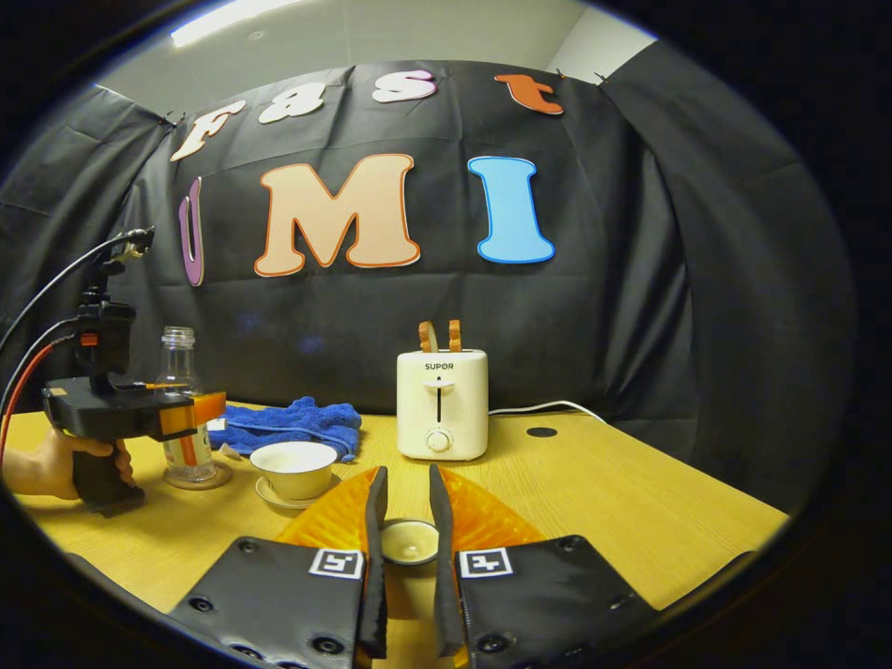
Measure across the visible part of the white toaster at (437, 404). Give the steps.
Real size ≈ 12.5 cm
Edge pixels: (396, 404), (487, 404)
Size in the image = 487 − 396 = 91 px
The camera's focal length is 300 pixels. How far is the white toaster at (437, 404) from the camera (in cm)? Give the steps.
Distance = focal length × real size / size in the image = 300 × 12.5 / 91 = 41.2 cm
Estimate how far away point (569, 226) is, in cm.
54.8
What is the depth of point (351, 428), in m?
0.47
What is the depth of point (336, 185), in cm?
59.2
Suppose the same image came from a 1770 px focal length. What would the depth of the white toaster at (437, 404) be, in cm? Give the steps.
Distance = focal length × real size / size in the image = 1770 × 12.5 / 91 = 243.1 cm
